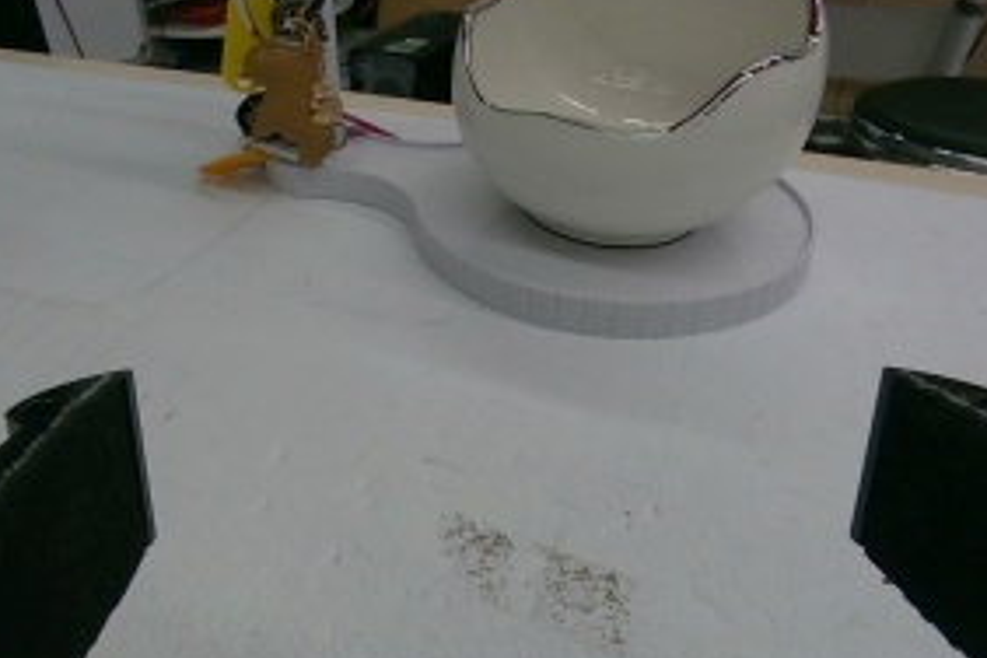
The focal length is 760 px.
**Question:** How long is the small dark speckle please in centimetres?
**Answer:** 4.9 cm.

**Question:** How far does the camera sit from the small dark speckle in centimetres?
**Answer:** 19.5 cm.

